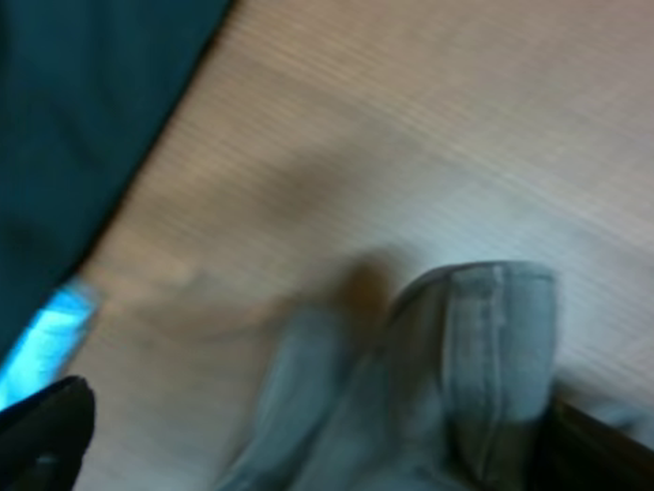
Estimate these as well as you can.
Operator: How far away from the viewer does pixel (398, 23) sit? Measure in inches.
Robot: 7.4 inches
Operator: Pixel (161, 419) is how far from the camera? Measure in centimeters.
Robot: 16.9 centimeters
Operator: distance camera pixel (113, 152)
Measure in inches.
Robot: 6.6 inches
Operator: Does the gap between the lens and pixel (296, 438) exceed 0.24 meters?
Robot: no
